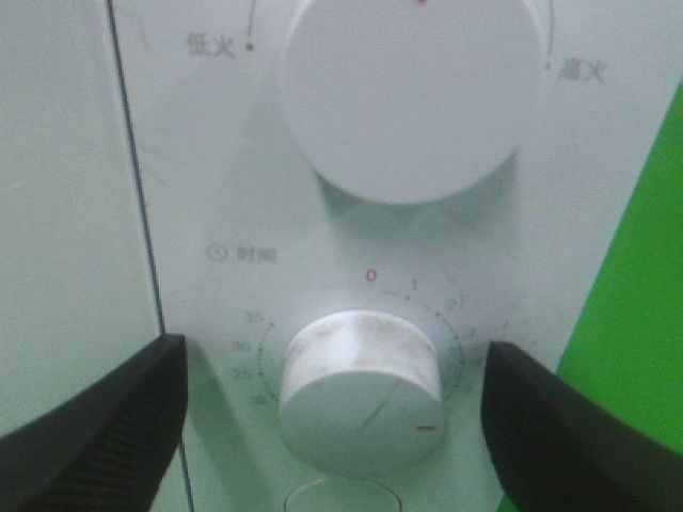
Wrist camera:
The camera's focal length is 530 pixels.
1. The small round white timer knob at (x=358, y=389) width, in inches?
1.4 in
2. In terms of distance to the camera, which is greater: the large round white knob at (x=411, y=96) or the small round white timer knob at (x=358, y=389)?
the small round white timer knob
